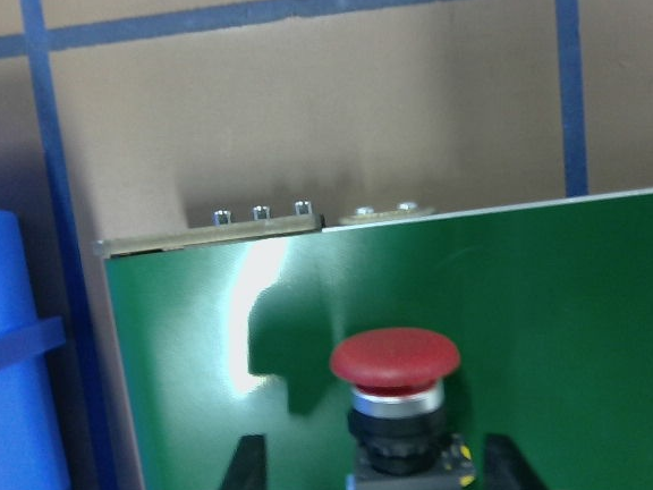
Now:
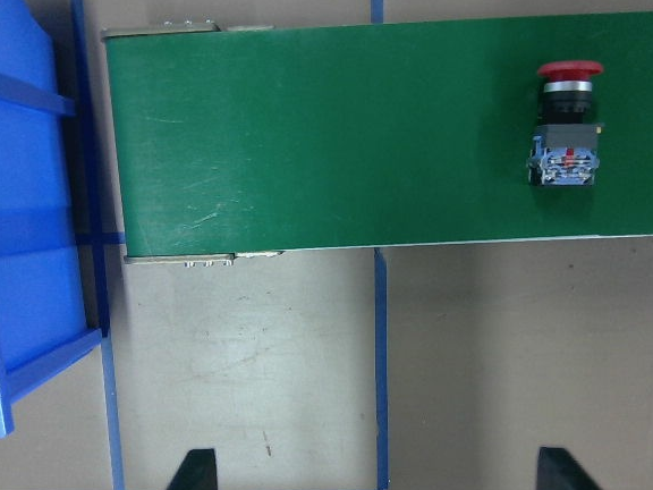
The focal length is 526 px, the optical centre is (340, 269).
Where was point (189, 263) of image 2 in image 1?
out of view
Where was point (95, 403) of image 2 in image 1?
out of view
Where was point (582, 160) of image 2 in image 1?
out of view
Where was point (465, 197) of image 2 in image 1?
out of view
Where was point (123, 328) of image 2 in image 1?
out of view
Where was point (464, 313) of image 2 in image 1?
out of view
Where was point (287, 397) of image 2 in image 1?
out of view
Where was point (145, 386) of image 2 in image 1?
out of view
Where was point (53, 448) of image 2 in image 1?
out of view
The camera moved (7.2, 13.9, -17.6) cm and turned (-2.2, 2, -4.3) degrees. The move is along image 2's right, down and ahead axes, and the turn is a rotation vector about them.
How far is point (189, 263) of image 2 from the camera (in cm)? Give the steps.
Match in image 1: out of view, so can't triangulate
Depth by eye ≈ 38.4 cm
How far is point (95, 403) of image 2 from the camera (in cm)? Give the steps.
Match in image 1: out of view, so can't triangulate
Depth by eye ≈ 46.9 cm
